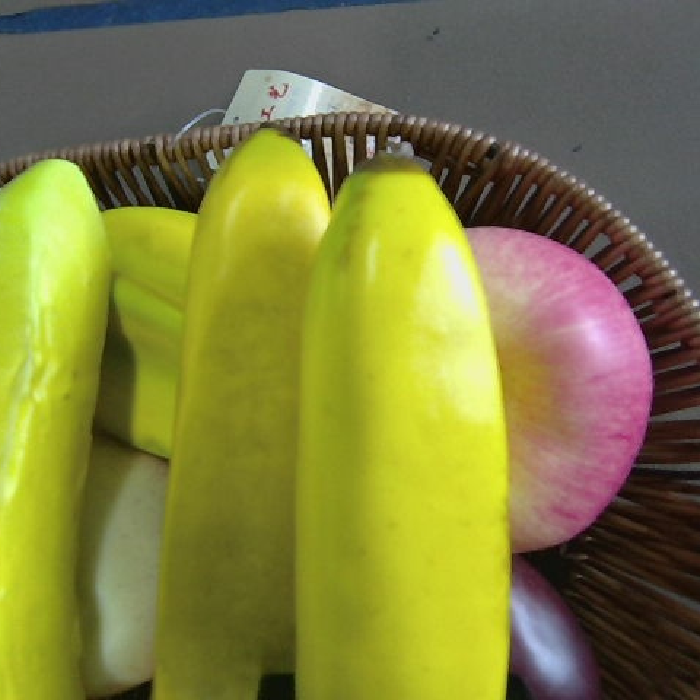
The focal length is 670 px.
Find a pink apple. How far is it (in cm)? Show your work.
Pixel: (569, 387)
Opposite edges: (550, 241), (592, 520)
Span in pixels = √((592 - 550)² + (520 - 241)²) = 282 px
Actual span ≈ 6.6 cm
Depth = focal length · actual span / span in pixels = 670 · 6.6 / 282 = 15.7 cm
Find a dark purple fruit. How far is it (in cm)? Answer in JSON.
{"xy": [549, 639], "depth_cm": 17.2}
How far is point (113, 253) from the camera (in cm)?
19.1
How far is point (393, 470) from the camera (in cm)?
11.7
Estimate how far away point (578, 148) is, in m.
0.23
